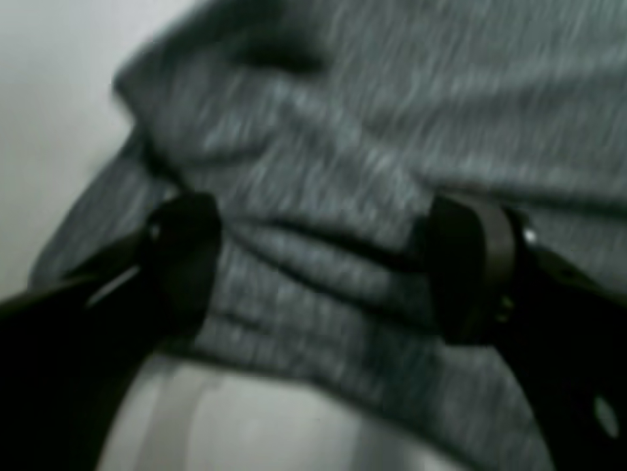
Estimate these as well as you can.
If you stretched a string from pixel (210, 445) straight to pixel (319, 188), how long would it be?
8.9 centimeters.
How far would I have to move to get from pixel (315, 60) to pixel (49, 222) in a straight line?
9.8 centimeters.
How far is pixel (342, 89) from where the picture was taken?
11.7 centimeters.
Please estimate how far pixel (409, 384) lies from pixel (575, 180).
9.3 centimeters.
